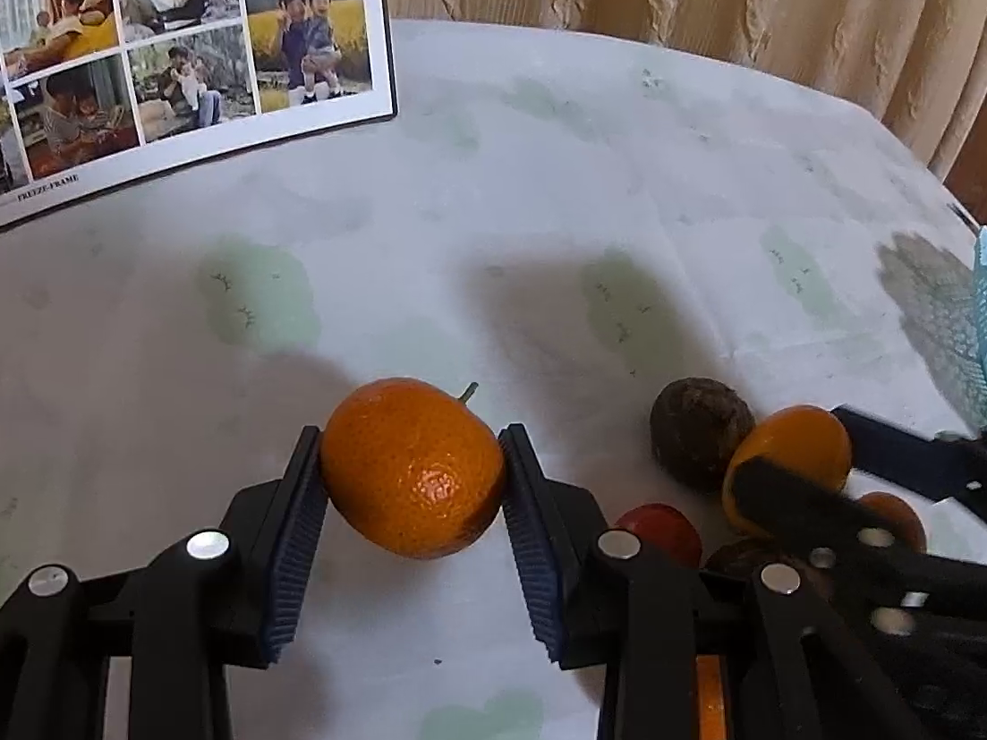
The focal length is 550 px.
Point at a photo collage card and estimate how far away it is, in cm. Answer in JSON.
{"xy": [83, 62], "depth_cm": 22.1}
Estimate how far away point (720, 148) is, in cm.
33.0
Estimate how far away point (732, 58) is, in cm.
59.4
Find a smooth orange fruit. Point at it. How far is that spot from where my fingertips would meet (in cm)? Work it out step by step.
Where the fingertips would meet: pixel (412, 443), depth ≈ 13.1 cm
Smooth orange fruit: pixel (411, 466), depth ≈ 9.7 cm
Ahead = object depth - fingertip depth = 9.7 - 13.1 = -3.4 cm
Right of the fingertips ≈ 0.0 cm
Down from the fingertips ≈ -0.4 cm
Total distance = √(ahead² + right² + down²) = √((-3.4)² + 0.0² + (-0.4)²) = 3.4 cm
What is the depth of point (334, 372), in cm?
19.0
